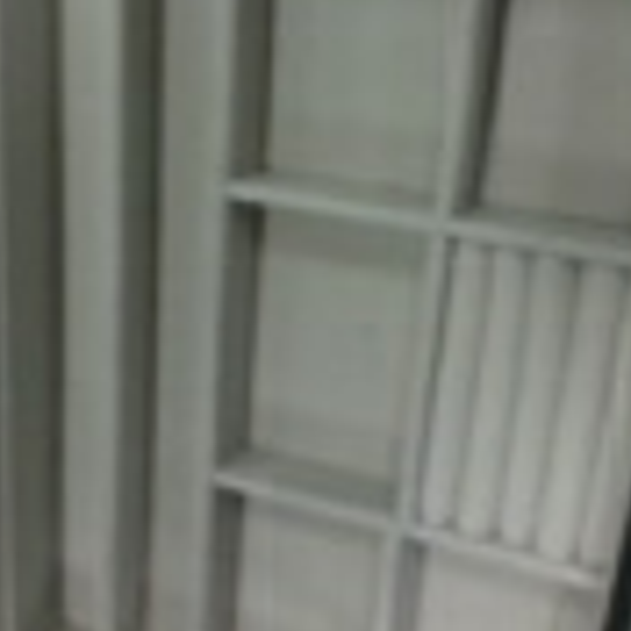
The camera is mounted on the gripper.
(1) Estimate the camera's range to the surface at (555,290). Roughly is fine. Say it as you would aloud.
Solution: two hundred forty-eight millimetres
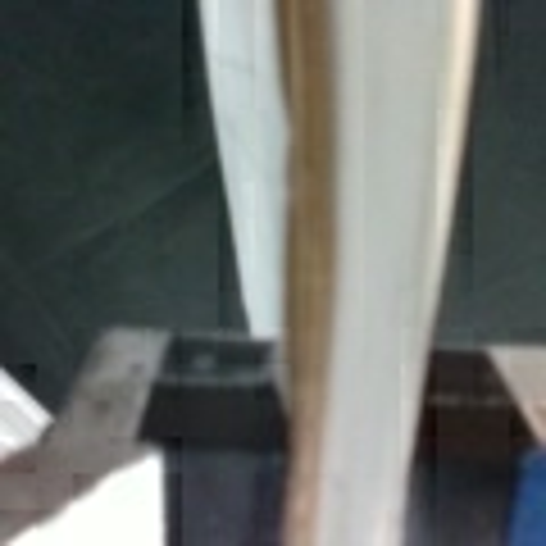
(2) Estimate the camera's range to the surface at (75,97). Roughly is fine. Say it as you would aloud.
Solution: five hundred twelve millimetres
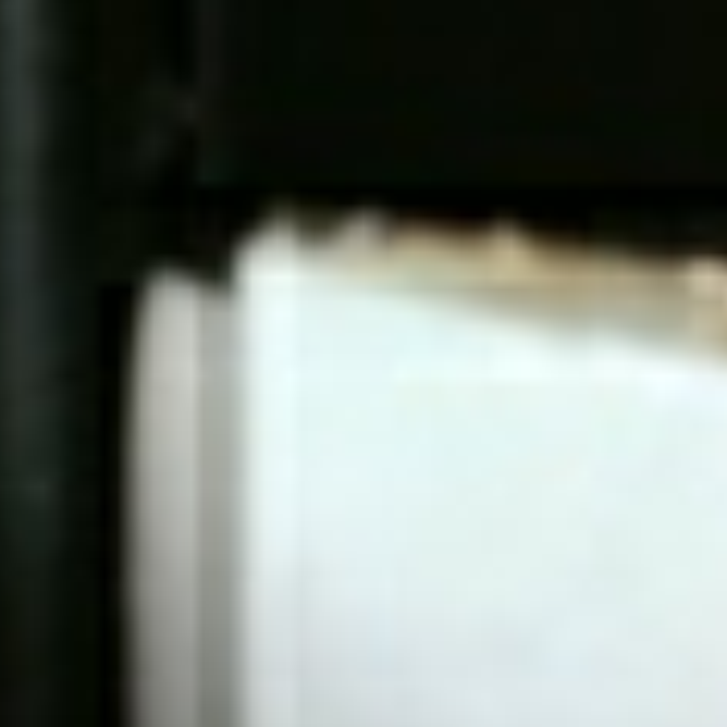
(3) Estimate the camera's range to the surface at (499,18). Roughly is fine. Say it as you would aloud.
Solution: sixty-four millimetres
